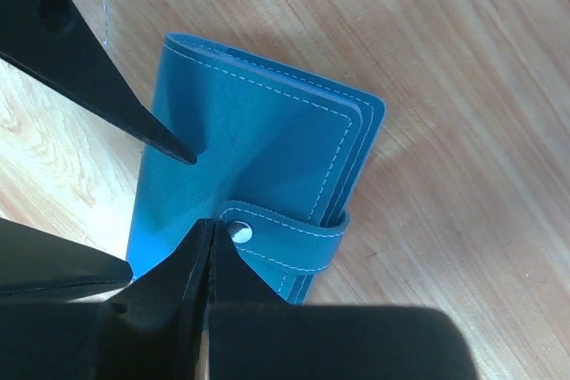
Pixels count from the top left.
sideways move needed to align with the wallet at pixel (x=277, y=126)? 0.02 meters right
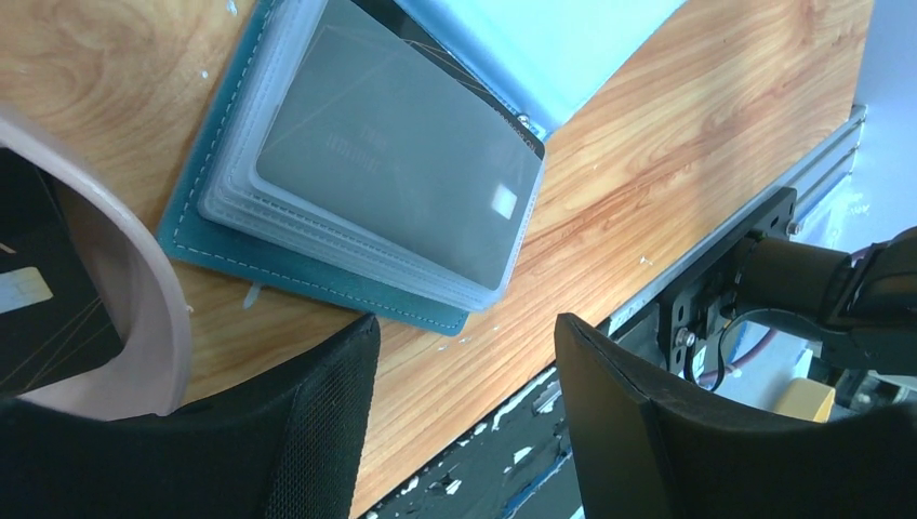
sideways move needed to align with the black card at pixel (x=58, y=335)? 0.07 meters left
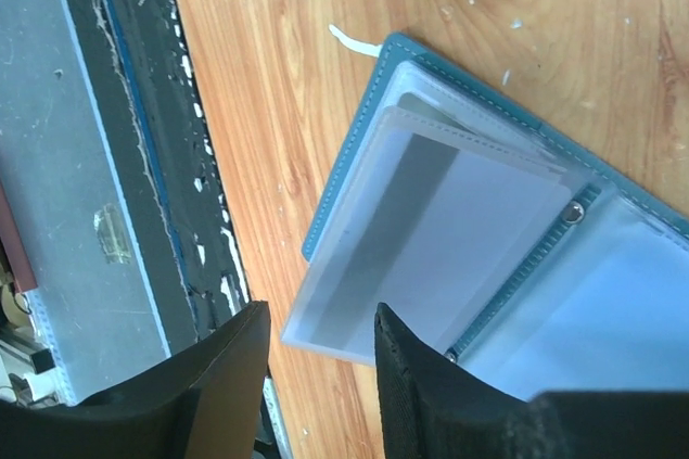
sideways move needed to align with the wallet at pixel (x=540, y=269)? 0.07 meters right
